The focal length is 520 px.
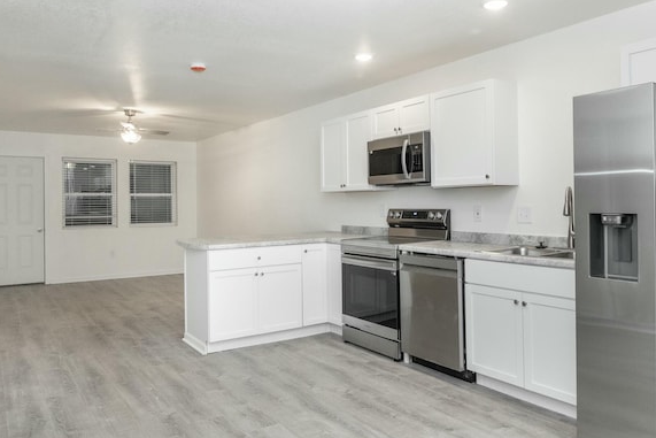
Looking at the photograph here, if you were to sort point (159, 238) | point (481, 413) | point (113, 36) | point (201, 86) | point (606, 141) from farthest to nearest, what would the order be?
point (159, 238) → point (201, 86) → point (113, 36) → point (481, 413) → point (606, 141)

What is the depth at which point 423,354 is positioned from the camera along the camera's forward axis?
11.8 ft

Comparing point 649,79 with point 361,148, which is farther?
point 361,148

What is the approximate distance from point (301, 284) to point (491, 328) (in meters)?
1.83

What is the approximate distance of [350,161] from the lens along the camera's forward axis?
15.6 feet

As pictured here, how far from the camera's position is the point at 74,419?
9.50 ft

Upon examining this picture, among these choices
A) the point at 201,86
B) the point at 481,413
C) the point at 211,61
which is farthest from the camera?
the point at 201,86

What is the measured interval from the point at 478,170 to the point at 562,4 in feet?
3.73

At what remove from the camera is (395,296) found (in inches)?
151

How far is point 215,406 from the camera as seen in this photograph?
306 centimetres

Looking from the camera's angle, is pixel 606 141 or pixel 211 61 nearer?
pixel 606 141

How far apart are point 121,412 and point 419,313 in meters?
1.99

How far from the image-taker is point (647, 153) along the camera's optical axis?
220 centimetres

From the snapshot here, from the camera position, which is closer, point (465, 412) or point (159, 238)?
point (465, 412)

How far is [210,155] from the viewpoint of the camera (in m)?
8.51

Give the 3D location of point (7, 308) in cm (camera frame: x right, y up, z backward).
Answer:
(-374, -104, -603)

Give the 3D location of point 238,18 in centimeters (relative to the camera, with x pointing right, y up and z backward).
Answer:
(-55, 122, -315)

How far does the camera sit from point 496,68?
383 cm

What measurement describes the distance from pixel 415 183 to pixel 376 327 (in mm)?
1171

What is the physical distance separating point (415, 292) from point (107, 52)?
2.82m

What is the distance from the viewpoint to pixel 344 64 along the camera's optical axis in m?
4.22

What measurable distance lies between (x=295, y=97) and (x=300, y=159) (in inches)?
36.5

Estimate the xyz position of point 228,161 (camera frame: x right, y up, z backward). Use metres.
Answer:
(-1.53, 0.88, -7.91)
